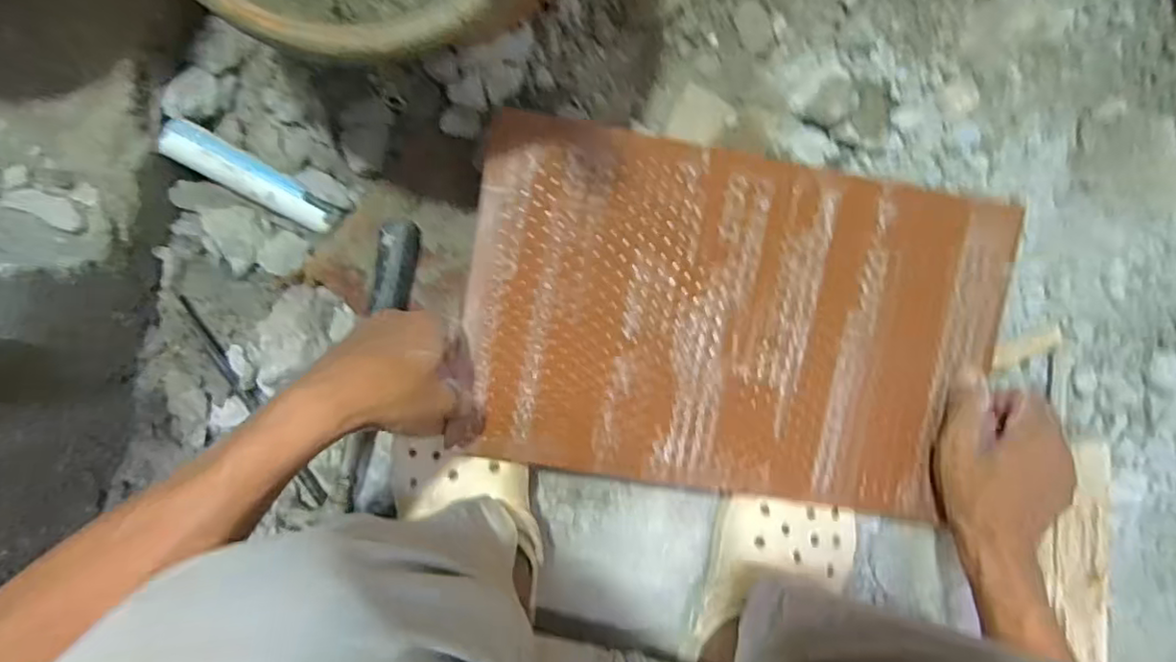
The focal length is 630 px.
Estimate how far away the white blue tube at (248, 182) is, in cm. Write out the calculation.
Opposite edges: (159, 129), (336, 221)
True span ≈ 16.0 cm
Apparent span = sqrt((336 - 159)^2 + (221 - 129)^2) = 199 px
Distance from the camera = focal length * true span / apparent span = 630 * 16.0 / 199 = 50.7 cm
